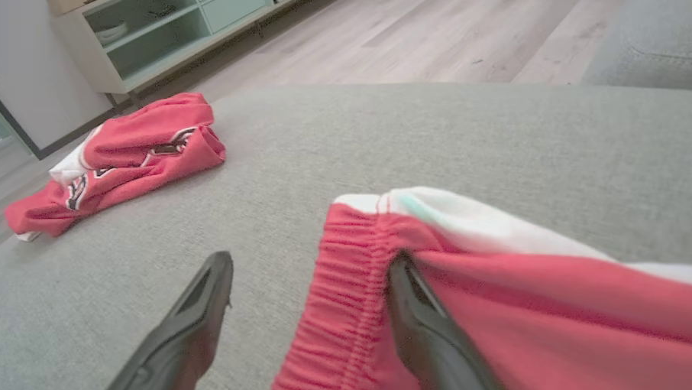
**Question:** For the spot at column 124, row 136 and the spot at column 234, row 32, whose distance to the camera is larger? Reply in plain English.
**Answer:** Of the spot at column 124, row 136 and the spot at column 234, row 32, the more distant from the viewpoint is the spot at column 234, row 32.

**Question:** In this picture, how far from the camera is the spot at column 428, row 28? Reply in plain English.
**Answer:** Measured from the camera, the spot at column 428, row 28 is 1.666 metres away.

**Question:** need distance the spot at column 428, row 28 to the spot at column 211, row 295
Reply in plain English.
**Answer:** The distance of the spot at column 428, row 28 from the spot at column 211, row 295 is about 1.770 metres.

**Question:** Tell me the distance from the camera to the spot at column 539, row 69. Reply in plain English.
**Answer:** The z-distance from the camera to the spot at column 539, row 69 is 1.144 metres.

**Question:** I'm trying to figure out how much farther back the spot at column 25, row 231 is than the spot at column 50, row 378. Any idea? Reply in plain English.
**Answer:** Behind the spot at column 50, row 378, at a greater camera distance, sits the spot at column 25, row 231, by 0.105 metres.

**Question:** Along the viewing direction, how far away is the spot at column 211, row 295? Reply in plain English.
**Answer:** Measured from the camera, the spot at column 211, row 295 is 0.083 metres away.

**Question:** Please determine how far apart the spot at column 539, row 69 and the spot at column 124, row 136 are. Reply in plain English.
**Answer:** The real-world distance between the spot at column 539, row 69 and the spot at column 124, row 136 is approximately 1.136 metres.

